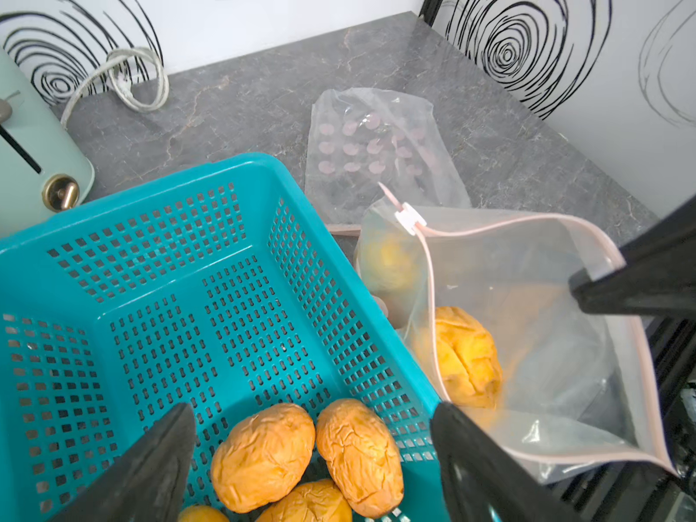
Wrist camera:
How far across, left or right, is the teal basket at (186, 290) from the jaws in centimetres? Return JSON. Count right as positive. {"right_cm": -14.2}
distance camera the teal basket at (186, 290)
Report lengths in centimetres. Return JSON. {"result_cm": 32.9}
